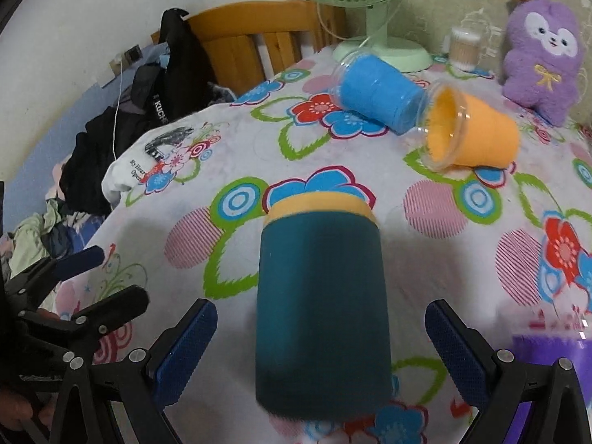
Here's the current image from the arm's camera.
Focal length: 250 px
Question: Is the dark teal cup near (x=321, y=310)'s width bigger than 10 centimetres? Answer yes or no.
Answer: no

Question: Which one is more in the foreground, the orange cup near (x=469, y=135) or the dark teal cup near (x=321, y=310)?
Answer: dark teal cup

